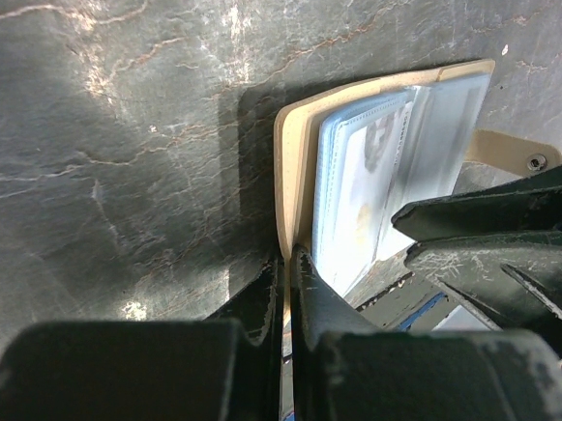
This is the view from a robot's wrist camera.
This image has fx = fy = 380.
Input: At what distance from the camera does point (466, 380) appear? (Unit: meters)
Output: 0.030 meters.
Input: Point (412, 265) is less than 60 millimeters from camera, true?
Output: Nope.
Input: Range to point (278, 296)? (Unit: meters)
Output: 0.094 meters.
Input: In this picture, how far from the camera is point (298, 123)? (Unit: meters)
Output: 0.113 meters.
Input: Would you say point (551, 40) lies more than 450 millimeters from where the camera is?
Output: Nope.
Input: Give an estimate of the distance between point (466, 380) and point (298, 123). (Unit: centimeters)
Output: 9.3 centimeters.
